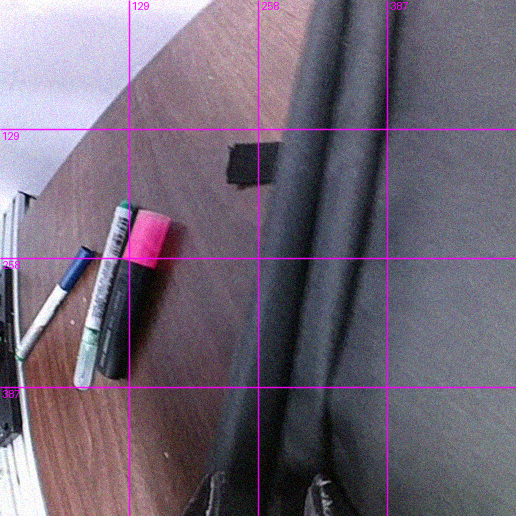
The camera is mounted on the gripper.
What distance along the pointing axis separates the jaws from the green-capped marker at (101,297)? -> The forward distance from the fingertips along the approach axis to the green-capped marker at (101,297) is 0.166 meters.
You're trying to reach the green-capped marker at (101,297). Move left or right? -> With respect to the fingers, the green-capped marker at (101,297) is located on the left.
